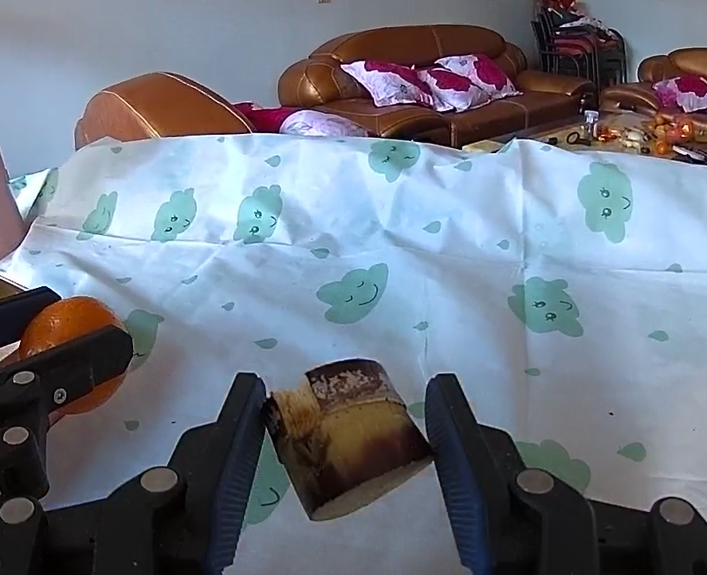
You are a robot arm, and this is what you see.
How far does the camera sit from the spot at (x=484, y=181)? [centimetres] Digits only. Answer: 35.8
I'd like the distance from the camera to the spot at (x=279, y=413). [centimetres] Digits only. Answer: 10.8
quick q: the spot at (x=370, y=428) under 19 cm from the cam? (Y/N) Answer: Y
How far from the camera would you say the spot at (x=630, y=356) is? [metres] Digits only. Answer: 0.238
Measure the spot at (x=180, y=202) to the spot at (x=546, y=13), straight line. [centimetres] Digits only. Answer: 413.9
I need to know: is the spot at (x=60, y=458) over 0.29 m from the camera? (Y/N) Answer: N
